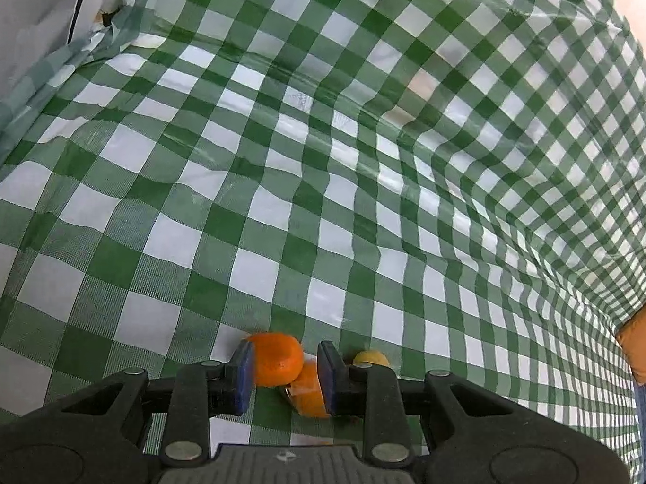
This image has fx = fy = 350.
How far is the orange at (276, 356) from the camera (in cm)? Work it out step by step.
True span ≈ 3.1 cm
Edge pixels: (273, 332), (281, 385)
Span in pixels = √((281 - 273)² + (385 - 332)²) = 54 px
Depth = focal length · true span / span in pixels = 350 · 3.1 / 54 = 20.1 cm
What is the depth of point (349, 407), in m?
0.098
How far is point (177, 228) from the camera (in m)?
0.226
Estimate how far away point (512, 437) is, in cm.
5.6
